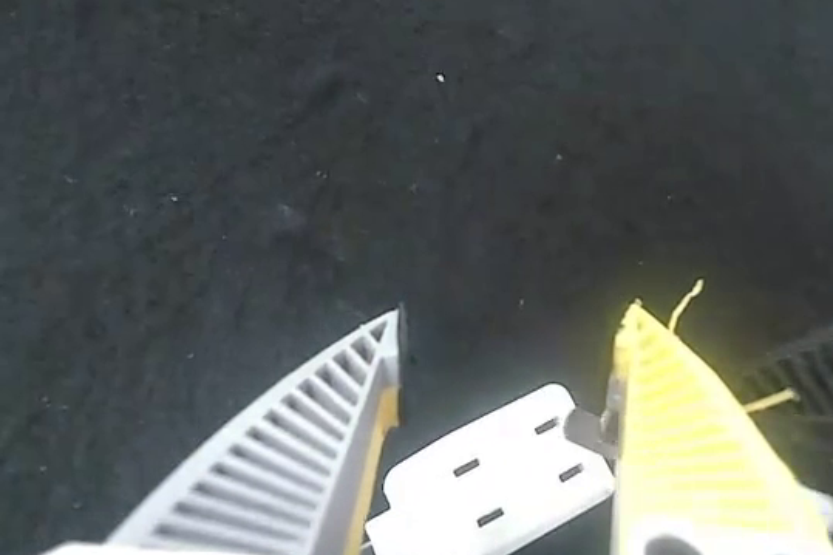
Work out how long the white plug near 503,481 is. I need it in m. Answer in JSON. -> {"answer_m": 0.053}
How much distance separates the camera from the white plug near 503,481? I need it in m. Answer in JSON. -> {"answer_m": 0.165}
